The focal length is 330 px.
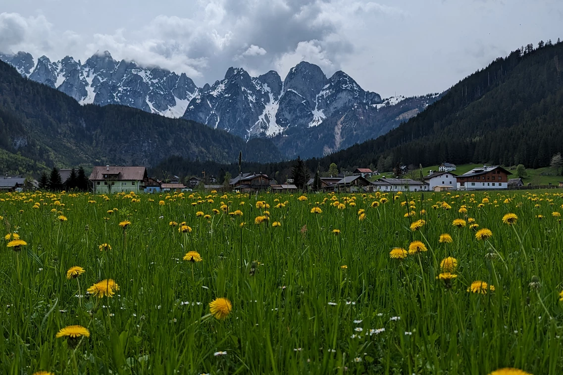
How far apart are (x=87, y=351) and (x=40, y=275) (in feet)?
3.89

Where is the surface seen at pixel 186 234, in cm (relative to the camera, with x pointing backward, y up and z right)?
(-307, -43, -88)

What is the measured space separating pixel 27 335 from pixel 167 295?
2.12ft

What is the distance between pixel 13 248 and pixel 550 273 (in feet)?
11.5

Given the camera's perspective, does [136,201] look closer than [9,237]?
No

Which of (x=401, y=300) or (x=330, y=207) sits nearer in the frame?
(x=401, y=300)

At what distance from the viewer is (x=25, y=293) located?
6.16ft

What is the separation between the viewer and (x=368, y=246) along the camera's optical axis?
9.61 ft

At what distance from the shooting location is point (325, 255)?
2572mm

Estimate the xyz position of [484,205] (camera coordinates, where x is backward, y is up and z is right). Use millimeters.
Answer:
(-5578, -303, 3390)

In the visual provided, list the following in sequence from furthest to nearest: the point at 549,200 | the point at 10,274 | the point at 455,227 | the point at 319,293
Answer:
the point at 549,200, the point at 455,227, the point at 10,274, the point at 319,293

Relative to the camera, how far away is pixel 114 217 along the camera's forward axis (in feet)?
15.5

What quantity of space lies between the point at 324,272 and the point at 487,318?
912 millimetres

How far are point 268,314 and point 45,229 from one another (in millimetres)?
3553

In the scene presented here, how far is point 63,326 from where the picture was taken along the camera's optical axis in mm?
1568

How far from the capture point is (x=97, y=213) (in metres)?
5.34

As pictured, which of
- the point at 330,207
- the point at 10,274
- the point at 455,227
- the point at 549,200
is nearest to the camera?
the point at 10,274

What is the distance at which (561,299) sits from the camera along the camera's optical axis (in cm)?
139

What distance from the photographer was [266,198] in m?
7.34

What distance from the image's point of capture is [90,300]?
1875mm

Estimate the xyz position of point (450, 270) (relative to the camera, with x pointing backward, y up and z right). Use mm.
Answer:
(-1755, -437, 889)

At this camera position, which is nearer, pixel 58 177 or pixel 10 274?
pixel 10 274

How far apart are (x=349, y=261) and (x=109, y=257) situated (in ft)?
6.09
